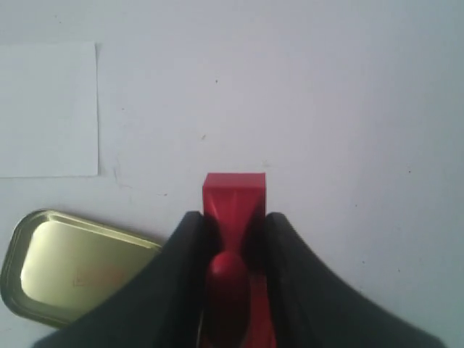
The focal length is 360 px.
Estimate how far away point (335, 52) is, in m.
0.283
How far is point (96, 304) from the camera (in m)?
0.280
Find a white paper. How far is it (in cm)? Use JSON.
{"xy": [48, 119], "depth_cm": 29.2}
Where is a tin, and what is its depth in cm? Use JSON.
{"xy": [67, 262], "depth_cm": 28.3}
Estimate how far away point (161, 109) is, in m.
0.287
